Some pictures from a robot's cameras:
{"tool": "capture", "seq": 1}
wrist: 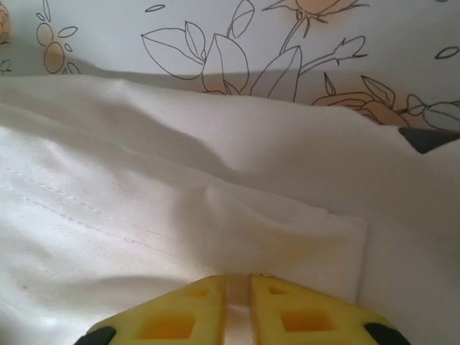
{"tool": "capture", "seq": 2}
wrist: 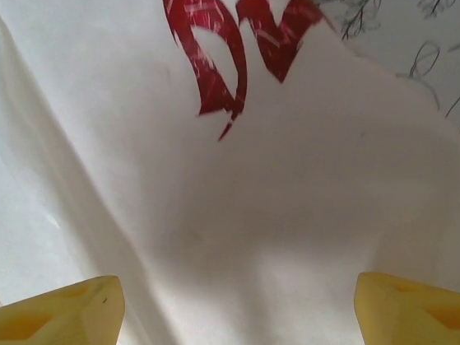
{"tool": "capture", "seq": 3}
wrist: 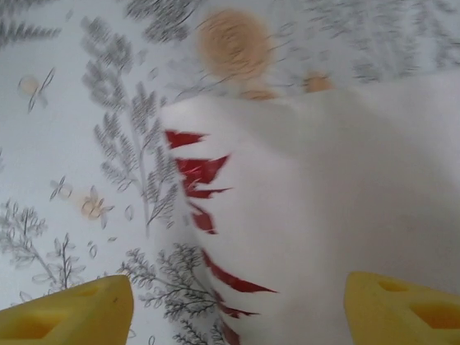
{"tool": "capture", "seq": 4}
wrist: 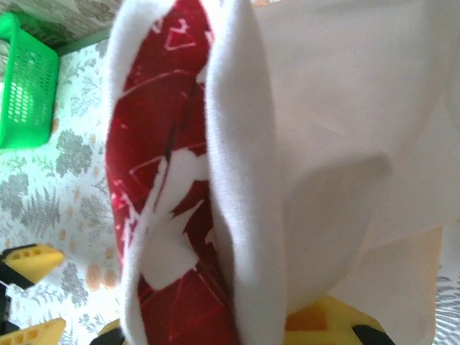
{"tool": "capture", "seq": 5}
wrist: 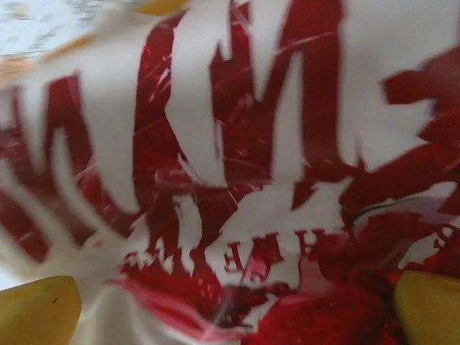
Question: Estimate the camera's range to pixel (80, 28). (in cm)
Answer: Maybe 18.4 centimeters.

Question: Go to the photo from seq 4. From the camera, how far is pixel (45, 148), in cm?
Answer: Close to 63.2 centimeters.

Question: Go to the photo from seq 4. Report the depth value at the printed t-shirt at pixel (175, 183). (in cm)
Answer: The printed t-shirt at pixel (175, 183) sits about 6.6 centimeters away.

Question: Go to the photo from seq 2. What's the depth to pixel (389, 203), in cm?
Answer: Approximately 10.1 centimeters.

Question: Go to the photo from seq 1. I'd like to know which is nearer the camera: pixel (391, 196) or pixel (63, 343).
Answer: I'd say pixel (391, 196).

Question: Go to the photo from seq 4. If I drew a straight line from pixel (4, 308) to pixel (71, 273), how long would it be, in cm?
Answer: I'd say 13.5 centimeters.

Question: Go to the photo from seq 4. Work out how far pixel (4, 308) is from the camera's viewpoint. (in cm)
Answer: It's about 39.3 centimeters away.

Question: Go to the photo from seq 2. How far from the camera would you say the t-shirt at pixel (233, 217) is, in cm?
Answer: It's 11.9 centimeters away.

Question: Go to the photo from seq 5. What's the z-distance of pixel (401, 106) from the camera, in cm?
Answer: 8.8 centimeters, roughly.

